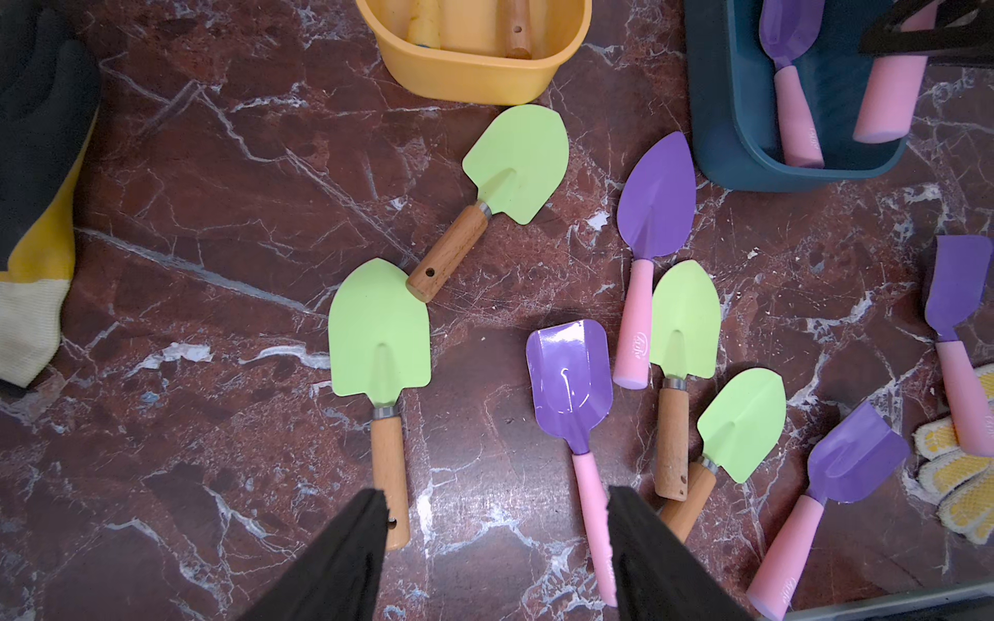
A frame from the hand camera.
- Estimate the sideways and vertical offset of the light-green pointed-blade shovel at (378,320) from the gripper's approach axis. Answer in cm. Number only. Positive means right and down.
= [-9.0, 4.1]
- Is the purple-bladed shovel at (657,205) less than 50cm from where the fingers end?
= yes
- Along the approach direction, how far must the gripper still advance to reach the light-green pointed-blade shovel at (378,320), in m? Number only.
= 0.175
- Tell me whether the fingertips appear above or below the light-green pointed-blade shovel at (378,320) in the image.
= below
